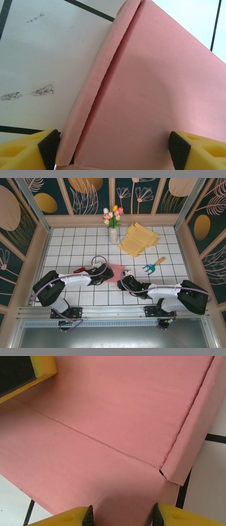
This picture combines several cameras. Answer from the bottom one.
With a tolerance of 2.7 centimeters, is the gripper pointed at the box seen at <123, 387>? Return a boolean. false
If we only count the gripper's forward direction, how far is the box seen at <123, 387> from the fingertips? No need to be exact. 4 centimeters
